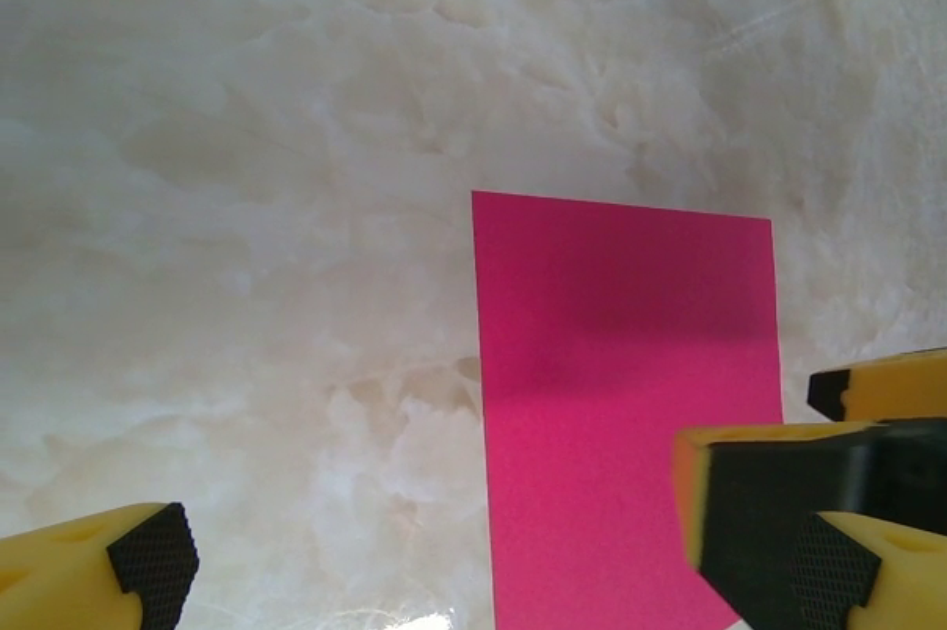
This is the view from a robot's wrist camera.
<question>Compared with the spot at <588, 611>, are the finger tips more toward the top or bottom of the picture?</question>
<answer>top</answer>
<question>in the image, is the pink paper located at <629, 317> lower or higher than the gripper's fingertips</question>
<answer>higher</answer>
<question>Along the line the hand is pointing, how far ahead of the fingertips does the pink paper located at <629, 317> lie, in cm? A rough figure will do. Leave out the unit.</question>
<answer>15</answer>
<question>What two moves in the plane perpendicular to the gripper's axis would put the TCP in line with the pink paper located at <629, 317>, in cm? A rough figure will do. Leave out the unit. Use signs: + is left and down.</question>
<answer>[-5, 4]</answer>
